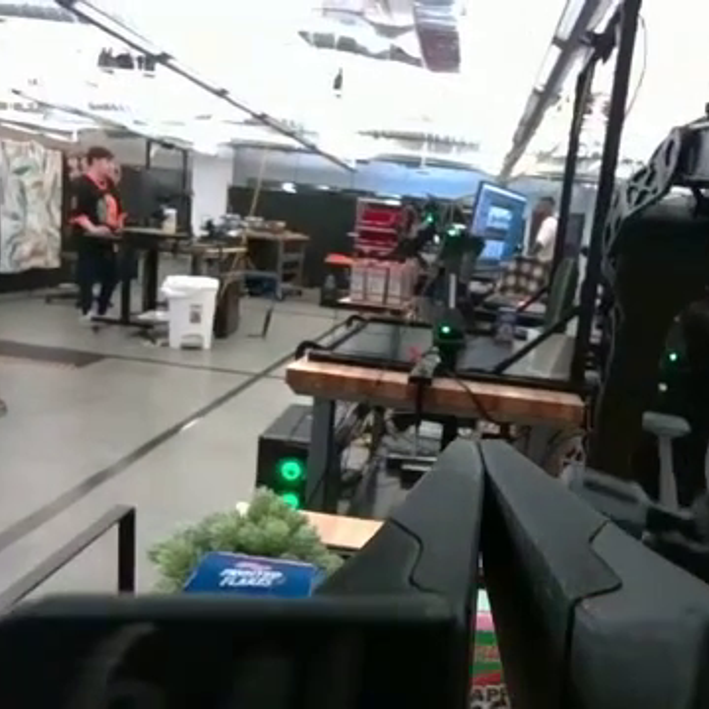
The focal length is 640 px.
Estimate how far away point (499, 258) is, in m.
2.968
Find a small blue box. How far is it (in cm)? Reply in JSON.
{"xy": [239, 574], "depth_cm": 35.1}
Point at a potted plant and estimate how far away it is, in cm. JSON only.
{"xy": [270, 532], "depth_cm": 48.0}
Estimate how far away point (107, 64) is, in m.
4.920
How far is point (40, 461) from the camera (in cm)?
286.7
